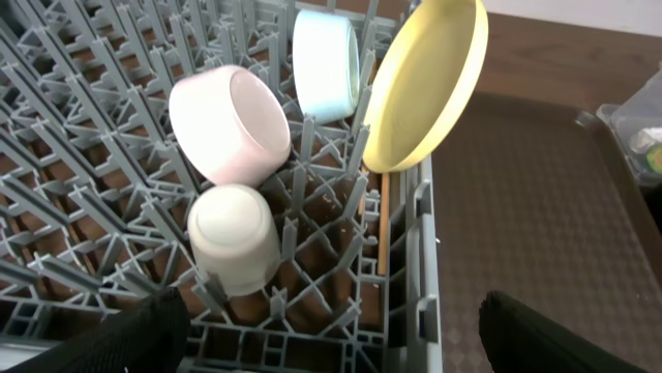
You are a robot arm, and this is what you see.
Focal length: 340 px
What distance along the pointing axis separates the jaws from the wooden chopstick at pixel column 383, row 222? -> 22.5 centimeters
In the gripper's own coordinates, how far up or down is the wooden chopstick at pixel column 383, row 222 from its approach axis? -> 11.3 centimeters down
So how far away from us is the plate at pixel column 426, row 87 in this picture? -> 33.9 centimeters
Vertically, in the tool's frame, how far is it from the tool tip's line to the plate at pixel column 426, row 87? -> 1.3 centimeters up
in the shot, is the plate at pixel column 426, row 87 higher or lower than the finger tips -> higher
